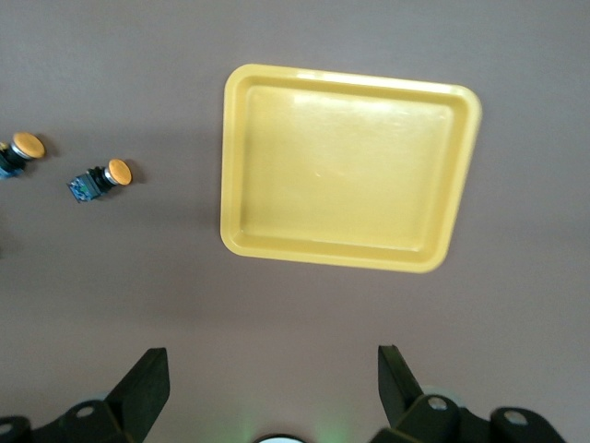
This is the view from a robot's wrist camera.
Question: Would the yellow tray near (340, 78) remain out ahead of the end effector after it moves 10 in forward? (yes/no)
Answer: yes

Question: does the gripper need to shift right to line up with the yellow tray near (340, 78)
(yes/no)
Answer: yes

